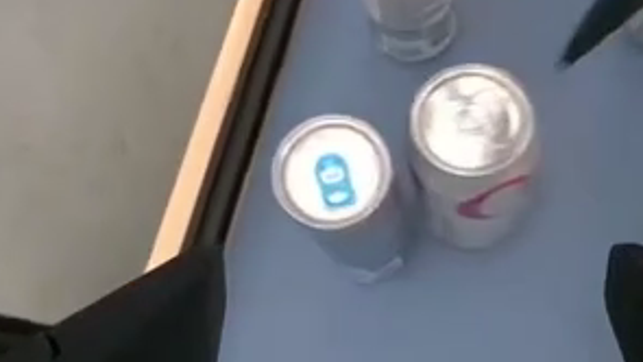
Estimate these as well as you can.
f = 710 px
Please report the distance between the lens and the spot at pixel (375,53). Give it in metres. Around 0.496 m.
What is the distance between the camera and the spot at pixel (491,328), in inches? About 16.4 in.
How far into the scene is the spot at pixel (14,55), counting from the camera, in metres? About 1.499 m from the camera.
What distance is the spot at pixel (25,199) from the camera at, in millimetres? Its depth is about 1376 mm.
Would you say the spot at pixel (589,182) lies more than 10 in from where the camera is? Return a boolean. True
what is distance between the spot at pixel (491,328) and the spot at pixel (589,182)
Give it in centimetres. 11.3 cm
